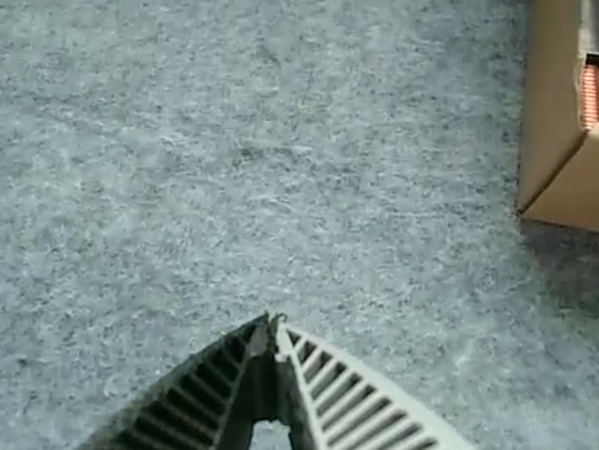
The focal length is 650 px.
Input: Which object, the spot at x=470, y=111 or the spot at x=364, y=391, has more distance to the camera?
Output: spot at x=470, y=111
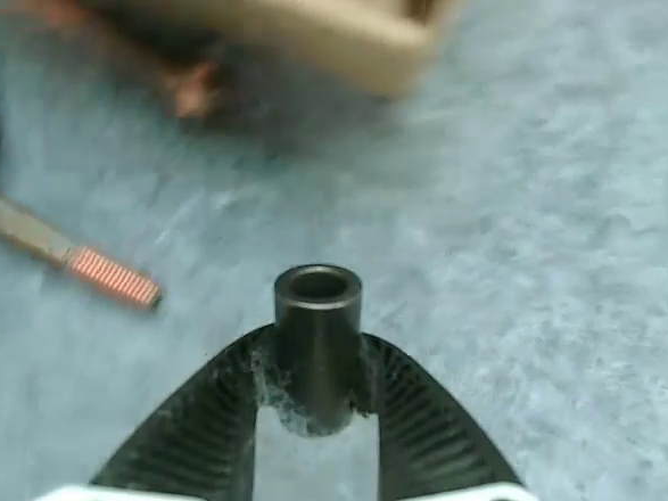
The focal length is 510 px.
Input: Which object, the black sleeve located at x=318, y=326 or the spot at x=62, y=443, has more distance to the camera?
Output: spot at x=62, y=443
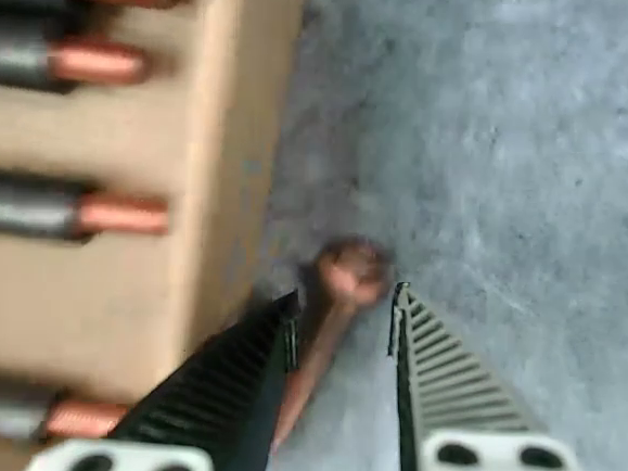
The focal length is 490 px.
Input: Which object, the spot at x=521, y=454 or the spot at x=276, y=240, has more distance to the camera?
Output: spot at x=276, y=240
